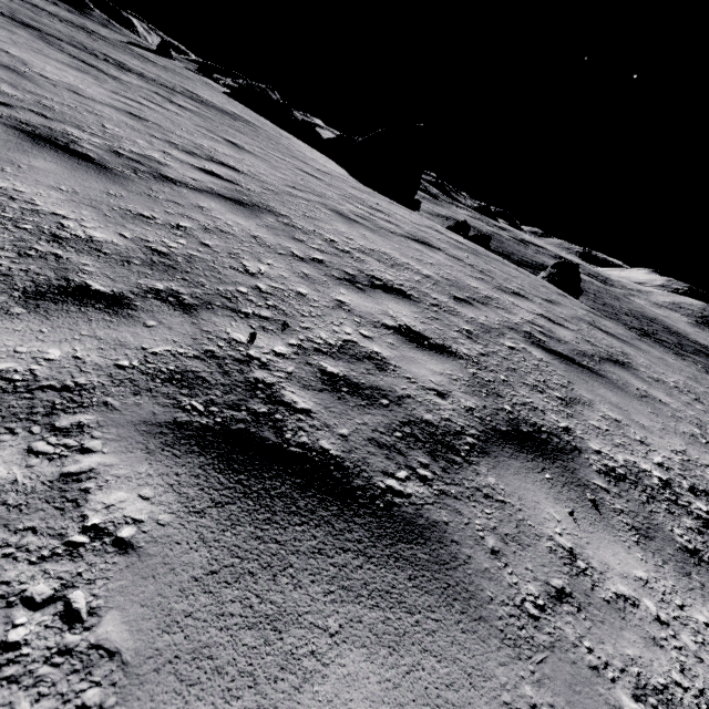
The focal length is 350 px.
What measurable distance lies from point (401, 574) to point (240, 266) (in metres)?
2.44

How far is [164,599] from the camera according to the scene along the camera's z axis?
3.00ft

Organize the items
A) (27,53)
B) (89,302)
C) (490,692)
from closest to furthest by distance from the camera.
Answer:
(490,692), (89,302), (27,53)

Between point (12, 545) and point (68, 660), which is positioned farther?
point (12, 545)

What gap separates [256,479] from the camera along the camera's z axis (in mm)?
1313

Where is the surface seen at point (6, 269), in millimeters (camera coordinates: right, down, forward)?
(-1675, -407, 1704)

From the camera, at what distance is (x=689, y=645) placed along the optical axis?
148cm

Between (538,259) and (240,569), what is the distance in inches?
3044

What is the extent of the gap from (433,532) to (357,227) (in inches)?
214

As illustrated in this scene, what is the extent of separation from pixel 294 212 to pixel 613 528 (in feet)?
16.3

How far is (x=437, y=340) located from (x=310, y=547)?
2.33 meters

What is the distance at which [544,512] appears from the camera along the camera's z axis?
5.97ft

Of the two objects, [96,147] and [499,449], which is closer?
[499,449]

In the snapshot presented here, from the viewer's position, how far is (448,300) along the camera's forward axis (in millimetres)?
4465

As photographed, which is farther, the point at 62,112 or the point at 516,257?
the point at 516,257

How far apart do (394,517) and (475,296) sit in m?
4.46

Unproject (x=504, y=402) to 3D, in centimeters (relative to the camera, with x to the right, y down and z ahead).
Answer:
(114, 37, 269)

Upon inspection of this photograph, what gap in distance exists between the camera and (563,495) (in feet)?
6.57

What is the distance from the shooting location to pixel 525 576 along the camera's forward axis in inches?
56.7

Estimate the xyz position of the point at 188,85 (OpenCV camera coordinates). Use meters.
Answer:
(-9.48, -15.38, 20.30)

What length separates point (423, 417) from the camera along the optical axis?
210 centimetres

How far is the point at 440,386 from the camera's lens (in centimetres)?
251

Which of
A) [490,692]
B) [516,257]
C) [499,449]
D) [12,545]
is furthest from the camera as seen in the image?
[516,257]
